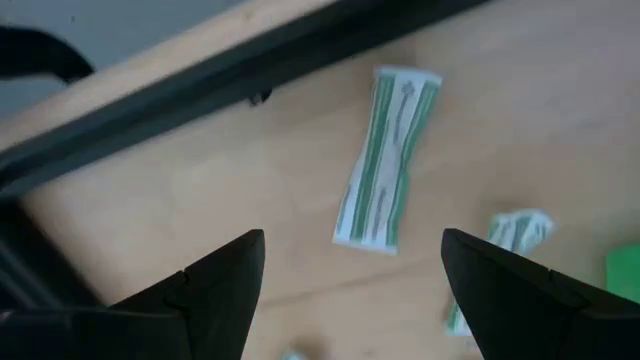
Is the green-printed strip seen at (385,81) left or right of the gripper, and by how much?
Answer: Right by 1.5cm.
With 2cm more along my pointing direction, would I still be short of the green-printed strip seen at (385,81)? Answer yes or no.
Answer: Yes.
